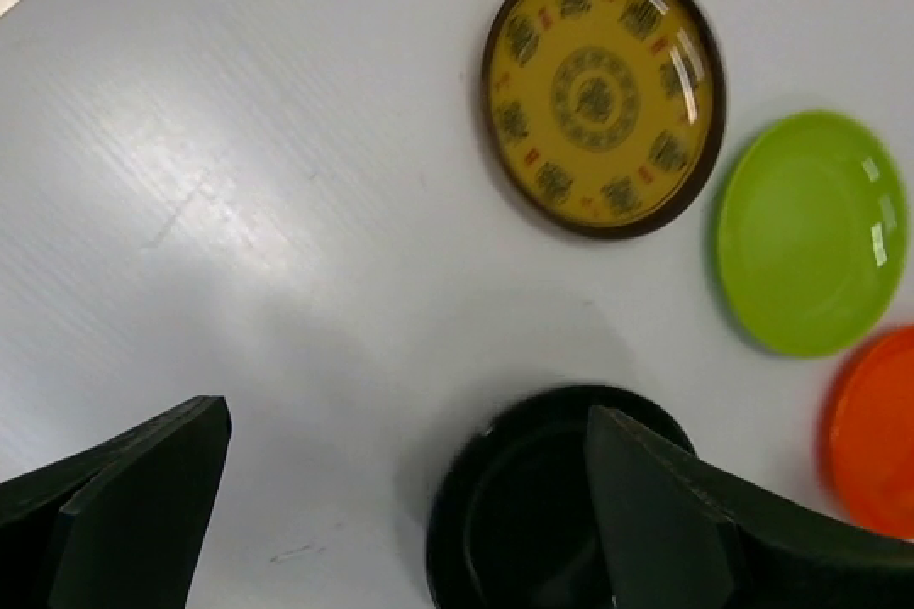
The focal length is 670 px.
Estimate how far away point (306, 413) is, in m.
0.33
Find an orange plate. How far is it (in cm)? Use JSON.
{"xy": [897, 424], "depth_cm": 45.8}
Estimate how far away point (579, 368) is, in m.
0.38
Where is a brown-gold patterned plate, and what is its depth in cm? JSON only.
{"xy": [604, 85], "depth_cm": 36.2}
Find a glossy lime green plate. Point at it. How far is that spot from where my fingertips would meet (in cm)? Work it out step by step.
Where the fingertips would meet: pixel (401, 416), depth ≈ 14.9 cm
Glossy lime green plate: pixel (811, 238), depth ≈ 41.7 cm
Forward = object depth - fingertip depth = 41.7 - 14.9 = 26.8 cm
Right of the fingertips ≈ 24.8 cm
Down from the fingertips ≈ -8.2 cm
Distance = √(forward² + right² + down²) = √(26.8² + 24.8² + (-8.2)²) = 37.4 cm
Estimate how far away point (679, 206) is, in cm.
37.1
